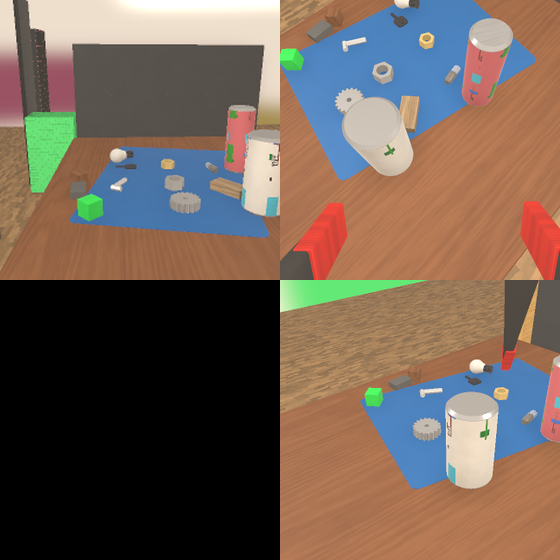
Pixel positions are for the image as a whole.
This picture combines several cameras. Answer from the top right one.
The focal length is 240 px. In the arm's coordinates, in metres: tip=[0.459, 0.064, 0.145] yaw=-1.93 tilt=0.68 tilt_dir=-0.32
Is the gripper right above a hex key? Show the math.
Hex key: at (352, 42)
Where the gripper would land if lowered vertically: (440, 231)
Gap right in the image: about -0.160 m
Gap up in the image: about 0.341 m
Image right, in the arm's axes = (cos(yaw), sin(yaw)) = (cos(-1.93), sin(-1.93)) = (-0.352, -0.936)
Image up, in the arm's axes = (-sin(yaw), cos(yaw)) = (0.936, -0.352)
Move = gap right * image right + gap up * image up = -0.160 * (-0.352, -0.936) + 0.341 * (0.936, -0.352) = (0.375, 0.030) m
Goal = tip + move = (0.459, 0.064) + (0.375, 0.030) = (0.834, 0.094) m
Length of the move = sqrt(0.375^2 + 0.030^2) = 0.376 m
Lined up (within 0.02 m)? 0.376 >= 0.02, so no
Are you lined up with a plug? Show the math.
Plug: at (452, 74)
Where the gripper would land if lowered vertically: (440, 231)
Gap right in the image: about 0.027 m
Gap up in the image: about 0.252 m
Image right, in the arm's axes = (cos(yaw), sin(yaw)) = (cos(-1.93), sin(-1.93)) = (-0.352, -0.936)
Image up, in the arm's axes = (-sin(yaw), cos(yaw)) = (0.936, -0.352)
Move = gap right * image right + gap up * image up = 0.027 * (-0.352, -0.936) + 0.252 * (0.936, -0.352) = (0.226, -0.114) m
Goal = tip + move = (0.459, 0.064) + (0.226, -0.114) = (0.685, -0.050) m
Length of the move = sqrt(0.226^2 + (-0.114)^2) = 0.253 m
Lined up (within 0.02 m)? 0.253 >= 0.02, so no
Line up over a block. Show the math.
Block: at (410, 112)
Where the gripper would land if lowered vertically: (440, 231)
Gap right in the image: about -0.044 m
Gap up in the image: about 0.180 m
Image right, in the arm's axes = (cos(yaw), sin(yaw)) = (cos(-1.93), sin(-1.93)) = (-0.352, -0.936)
Image up, in the arm's axes = (-sin(yaw), cos(yaw)) = (0.936, -0.352)
Move = gap right * image right + gap up * image up = -0.044 * (-0.352, -0.936) + 0.180 * (0.936, -0.352) = (0.184, -0.022) m
Goal = tip + move = (0.459, 0.064) + (0.184, -0.022) = (0.643, 0.042) m
Length of the move = sqrt(0.184^2 + (-0.022)^2) = 0.185 m
Lined up already (within 0.02 m)? 0.185 >= 0.02, so no
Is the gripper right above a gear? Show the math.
Gear: at (347, 99)
Where the gripper would land if lowered vertically: (440, 231)
Gap right in the image: about -0.151 m
Gap up in the image: about 0.210 m
Image right, in the arm's axes = (cos(yaw), sin(yaw)) = (cos(-1.93), sin(-1.93)) = (-0.352, -0.936)
Image up, in the arm's axes = (-sin(yaw), cos(yaw)) = (0.936, -0.352)
Move = gap right * image right + gap up * image up = -0.151 * (-0.352, -0.936) + 0.210 * (0.936, -0.352) = (0.250, 0.067) m
Goal = tip + move = (0.459, 0.064) + (0.250, 0.067) = (0.709, 0.131) m
Length of the move = sqrt(0.250^2 + 0.067^2) = 0.259 m
Lined up (within 0.02 m)? 0.259 >= 0.02, so no
